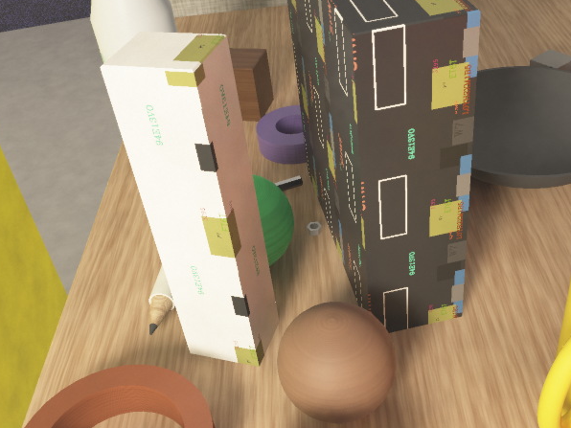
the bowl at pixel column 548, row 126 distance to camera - 561 mm
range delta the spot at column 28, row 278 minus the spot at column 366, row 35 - 754 mm
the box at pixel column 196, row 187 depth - 328 mm
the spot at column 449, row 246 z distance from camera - 379 mm
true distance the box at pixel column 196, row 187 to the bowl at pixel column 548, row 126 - 354 mm
